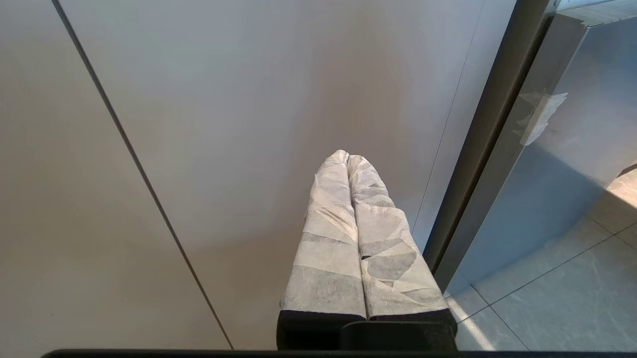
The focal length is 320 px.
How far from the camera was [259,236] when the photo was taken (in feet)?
1.70

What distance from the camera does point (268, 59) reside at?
1.109ft

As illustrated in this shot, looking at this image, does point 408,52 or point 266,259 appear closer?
point 408,52

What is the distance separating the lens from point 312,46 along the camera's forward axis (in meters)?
0.35

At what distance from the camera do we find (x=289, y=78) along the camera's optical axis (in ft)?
1.19

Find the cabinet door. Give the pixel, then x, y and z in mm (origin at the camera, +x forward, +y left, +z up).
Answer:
(239, 99), at (352, 85, 89)

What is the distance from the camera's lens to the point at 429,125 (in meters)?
0.54

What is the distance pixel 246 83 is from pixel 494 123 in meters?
0.47

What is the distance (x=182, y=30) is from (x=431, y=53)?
31.5cm

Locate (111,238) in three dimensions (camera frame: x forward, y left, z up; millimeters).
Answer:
(390, 249, -68)

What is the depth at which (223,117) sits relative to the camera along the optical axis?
1.168ft

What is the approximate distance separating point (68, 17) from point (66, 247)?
0.837 ft

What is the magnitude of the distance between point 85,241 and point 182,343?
1.102 feet

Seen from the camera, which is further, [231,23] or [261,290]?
[261,290]

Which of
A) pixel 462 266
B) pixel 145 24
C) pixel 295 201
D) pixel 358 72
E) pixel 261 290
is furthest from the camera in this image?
pixel 462 266

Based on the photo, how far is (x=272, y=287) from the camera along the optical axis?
2.081ft

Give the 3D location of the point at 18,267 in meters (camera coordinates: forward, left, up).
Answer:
(0.356, 0.329, -0.094)

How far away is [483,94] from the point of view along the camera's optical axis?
1.912 ft
